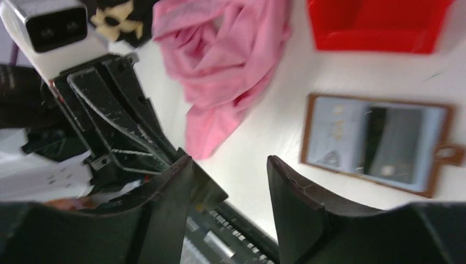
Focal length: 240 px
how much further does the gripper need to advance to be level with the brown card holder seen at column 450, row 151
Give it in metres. 0.058
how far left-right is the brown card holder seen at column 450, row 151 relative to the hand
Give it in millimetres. right: 228
